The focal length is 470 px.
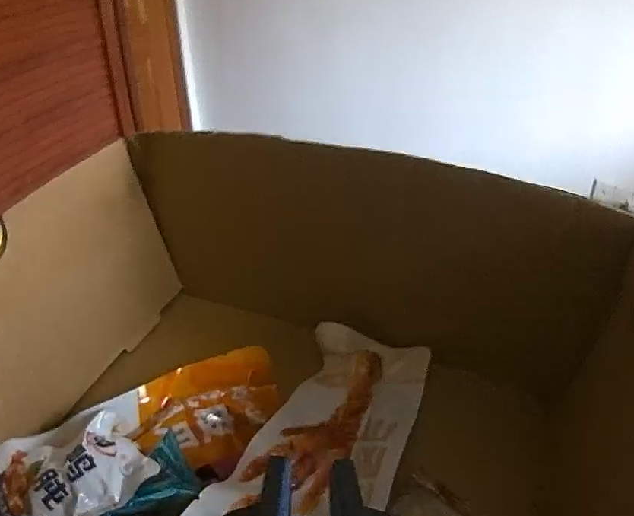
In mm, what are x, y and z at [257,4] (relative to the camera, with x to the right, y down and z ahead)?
(-238, -1080, 1759)

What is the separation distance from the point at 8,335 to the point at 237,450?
5.43 inches

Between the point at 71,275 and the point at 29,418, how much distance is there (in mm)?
86

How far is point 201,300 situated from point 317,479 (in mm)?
183

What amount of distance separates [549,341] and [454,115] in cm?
167.3

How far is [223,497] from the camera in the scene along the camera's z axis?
164 millimetres

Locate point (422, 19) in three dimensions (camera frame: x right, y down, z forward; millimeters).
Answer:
(388, -913, 1572)

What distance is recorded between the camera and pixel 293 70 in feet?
6.166

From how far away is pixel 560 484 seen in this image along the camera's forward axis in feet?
0.574

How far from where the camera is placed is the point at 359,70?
1.776 m

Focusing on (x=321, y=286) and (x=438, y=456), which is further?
(x=321, y=286)

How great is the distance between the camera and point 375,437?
0.203 m

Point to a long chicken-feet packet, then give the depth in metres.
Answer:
(358, 402), 0.222 metres

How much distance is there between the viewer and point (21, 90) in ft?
2.446

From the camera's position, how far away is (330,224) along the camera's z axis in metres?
0.253

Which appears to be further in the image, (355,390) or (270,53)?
(270,53)

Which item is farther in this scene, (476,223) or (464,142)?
(464,142)

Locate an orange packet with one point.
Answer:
(206,387)

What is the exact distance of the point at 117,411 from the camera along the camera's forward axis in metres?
0.214
